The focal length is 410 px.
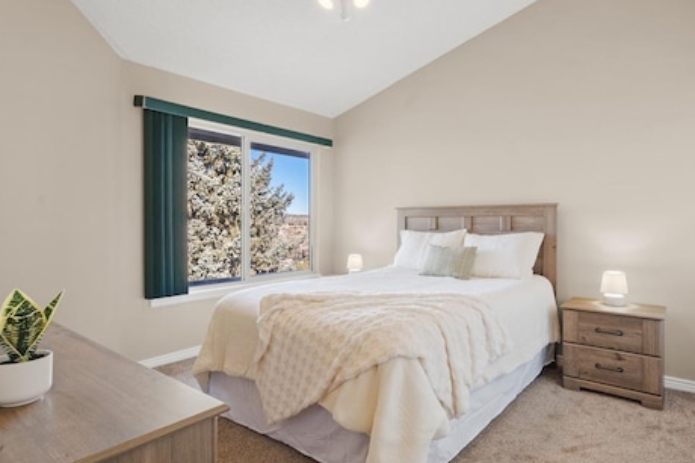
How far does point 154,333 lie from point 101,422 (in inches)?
118

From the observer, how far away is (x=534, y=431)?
7.39 feet

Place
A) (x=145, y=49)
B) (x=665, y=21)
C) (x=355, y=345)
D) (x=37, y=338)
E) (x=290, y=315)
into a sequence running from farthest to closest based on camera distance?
(x=145, y=49), (x=665, y=21), (x=290, y=315), (x=355, y=345), (x=37, y=338)

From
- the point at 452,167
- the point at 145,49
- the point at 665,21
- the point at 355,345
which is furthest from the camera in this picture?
the point at 452,167

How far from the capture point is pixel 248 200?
428 centimetres

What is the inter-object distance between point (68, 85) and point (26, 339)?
8.51 feet

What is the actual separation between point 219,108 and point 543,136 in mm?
2959

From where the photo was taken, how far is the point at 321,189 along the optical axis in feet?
16.4

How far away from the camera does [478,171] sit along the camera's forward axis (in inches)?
148

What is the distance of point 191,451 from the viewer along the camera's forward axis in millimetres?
884

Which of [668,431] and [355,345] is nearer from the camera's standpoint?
[355,345]

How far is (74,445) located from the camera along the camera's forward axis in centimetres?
80

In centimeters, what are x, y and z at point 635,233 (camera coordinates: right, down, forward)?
(219, 2, 287)

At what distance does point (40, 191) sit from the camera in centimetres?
283

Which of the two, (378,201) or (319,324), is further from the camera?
(378,201)

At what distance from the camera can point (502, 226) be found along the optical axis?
3511mm

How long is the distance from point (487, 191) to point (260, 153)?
2.39 meters

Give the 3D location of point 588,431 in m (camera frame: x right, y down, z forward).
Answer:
(1.39, 1.15, 2.22)

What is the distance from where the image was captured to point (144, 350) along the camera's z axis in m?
3.55

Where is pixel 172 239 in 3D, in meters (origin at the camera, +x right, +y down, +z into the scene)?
(-1.45, 0.07, 3.62)

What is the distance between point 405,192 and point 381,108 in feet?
3.39

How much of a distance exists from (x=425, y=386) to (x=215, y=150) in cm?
321
